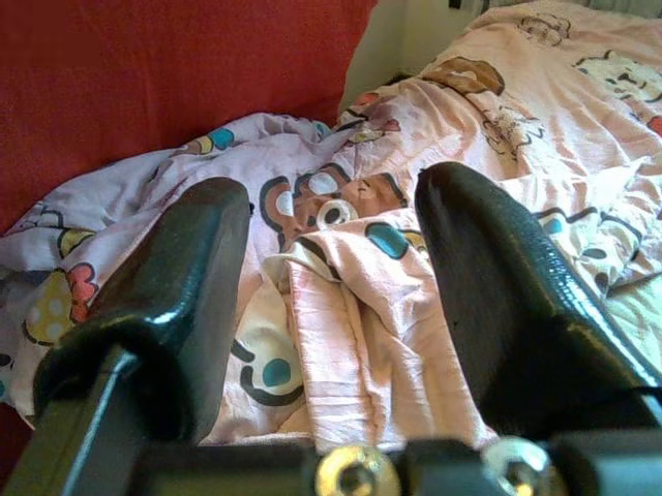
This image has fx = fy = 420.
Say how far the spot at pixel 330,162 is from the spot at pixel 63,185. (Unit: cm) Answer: 33.8cm
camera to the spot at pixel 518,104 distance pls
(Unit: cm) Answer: 72.7cm
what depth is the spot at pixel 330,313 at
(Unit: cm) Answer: 37.2cm
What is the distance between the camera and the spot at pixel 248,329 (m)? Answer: 0.371m
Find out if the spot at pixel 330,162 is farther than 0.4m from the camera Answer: Yes
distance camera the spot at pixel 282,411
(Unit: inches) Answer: 13.1in
